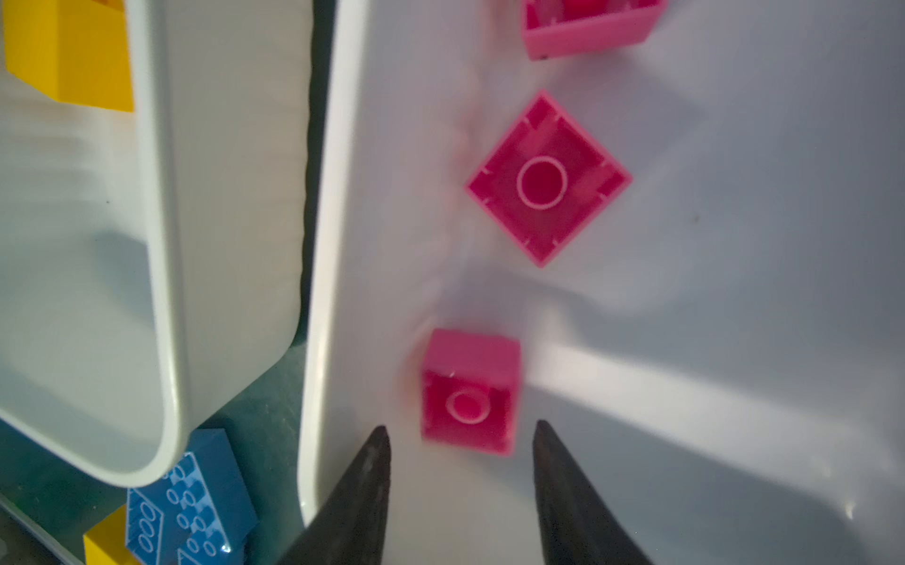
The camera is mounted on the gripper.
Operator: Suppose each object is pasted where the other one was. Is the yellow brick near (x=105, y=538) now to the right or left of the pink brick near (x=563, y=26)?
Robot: right
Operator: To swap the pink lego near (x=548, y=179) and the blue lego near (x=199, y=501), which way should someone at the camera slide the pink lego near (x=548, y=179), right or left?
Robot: left
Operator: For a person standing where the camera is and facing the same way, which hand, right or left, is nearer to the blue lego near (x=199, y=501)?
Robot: left
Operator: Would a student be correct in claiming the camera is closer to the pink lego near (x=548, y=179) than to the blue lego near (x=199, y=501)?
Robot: yes
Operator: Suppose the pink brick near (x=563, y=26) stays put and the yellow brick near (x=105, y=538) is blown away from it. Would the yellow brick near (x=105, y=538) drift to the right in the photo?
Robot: no
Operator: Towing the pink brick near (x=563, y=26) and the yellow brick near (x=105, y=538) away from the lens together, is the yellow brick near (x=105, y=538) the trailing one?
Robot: no
